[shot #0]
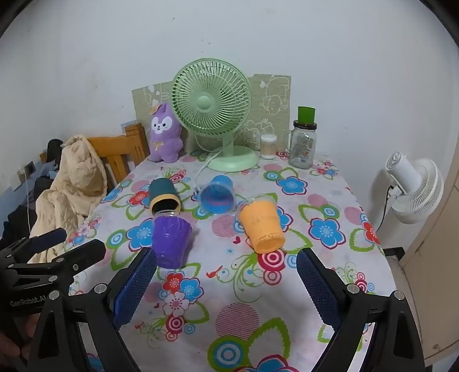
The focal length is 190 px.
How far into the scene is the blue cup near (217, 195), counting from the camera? Roughly 39.9 centimeters.
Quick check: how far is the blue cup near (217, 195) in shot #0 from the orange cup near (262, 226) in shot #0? Roughly 14.9 centimeters.
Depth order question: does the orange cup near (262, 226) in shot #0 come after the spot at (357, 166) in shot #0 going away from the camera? No.
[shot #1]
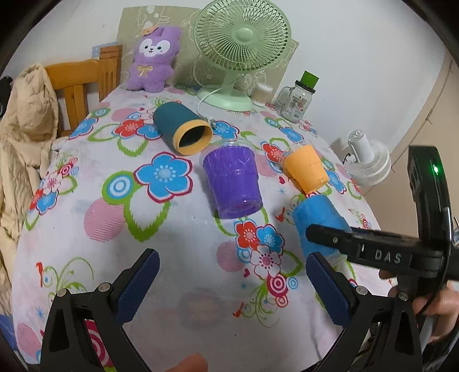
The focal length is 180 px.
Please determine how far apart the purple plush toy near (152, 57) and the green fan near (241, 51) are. Roughly 24.4 centimeters.
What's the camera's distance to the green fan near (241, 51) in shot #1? Roughly 28.0 centimeters.
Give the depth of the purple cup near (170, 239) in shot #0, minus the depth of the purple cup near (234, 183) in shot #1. 7.4 centimeters.
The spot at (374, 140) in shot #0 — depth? Roughly 57.4 centimeters.
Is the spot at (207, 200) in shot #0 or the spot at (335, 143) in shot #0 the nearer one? The spot at (207, 200) in shot #0.
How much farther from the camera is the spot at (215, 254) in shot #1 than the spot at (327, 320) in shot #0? 12.7 centimeters.
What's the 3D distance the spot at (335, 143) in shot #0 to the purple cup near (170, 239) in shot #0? Roughly 66.2 centimeters.
